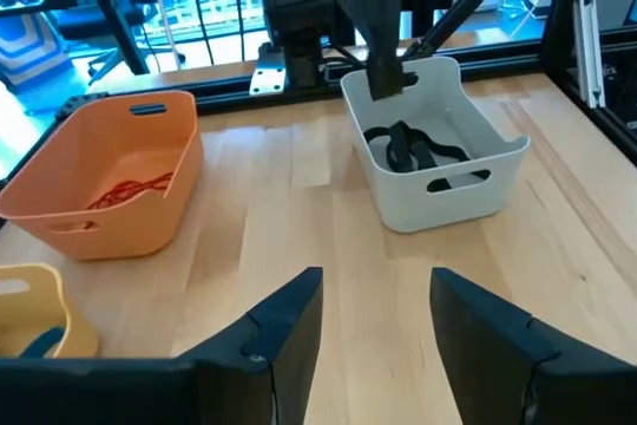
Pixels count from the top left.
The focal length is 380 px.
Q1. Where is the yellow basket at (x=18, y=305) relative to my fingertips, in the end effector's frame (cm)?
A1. Move the gripper 27.3 cm to the left, 11.5 cm down and 16.3 cm forward.

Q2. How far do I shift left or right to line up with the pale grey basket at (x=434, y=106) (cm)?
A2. About 10.0 cm to the right, I think.

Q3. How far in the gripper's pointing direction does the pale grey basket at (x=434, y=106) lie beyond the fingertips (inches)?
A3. Approximately 15.7 in.

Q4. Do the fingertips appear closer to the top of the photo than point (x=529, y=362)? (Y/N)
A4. Y.

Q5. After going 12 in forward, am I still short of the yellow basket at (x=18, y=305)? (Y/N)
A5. N

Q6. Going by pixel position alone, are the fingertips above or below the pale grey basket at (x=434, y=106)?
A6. The fingertips appear below the pale grey basket at (x=434, y=106) in the photo.

